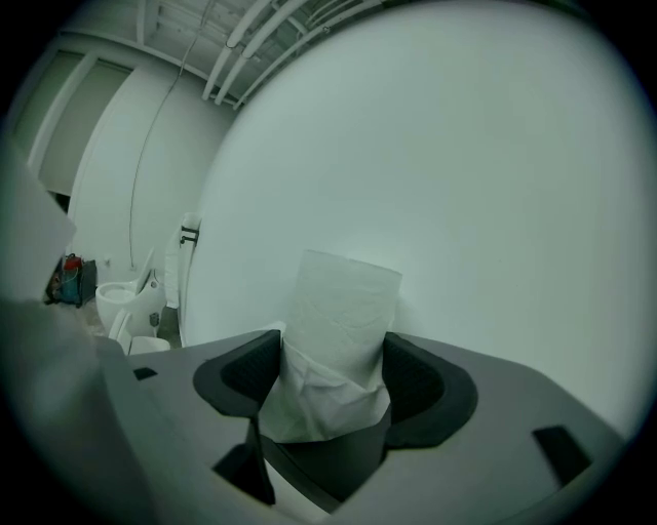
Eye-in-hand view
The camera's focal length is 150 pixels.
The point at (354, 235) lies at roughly 16.4 cm from the camera.
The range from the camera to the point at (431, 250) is 11.8 cm.
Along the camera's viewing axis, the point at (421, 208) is 12.8 cm out.
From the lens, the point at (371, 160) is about 16.5 cm away.
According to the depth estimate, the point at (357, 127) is 18.6 cm from the camera.
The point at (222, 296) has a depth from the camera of 36.2 cm.
